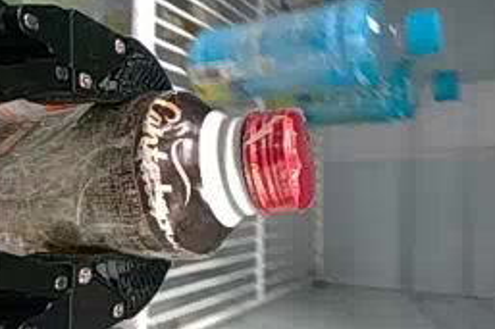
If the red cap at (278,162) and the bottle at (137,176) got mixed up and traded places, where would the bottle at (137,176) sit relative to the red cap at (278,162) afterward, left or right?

Right.

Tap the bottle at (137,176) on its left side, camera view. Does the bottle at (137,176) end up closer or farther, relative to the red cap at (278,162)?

Closer.

